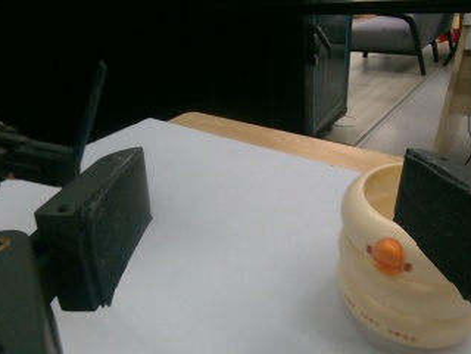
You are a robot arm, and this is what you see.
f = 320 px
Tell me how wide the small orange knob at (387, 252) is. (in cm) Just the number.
1.7
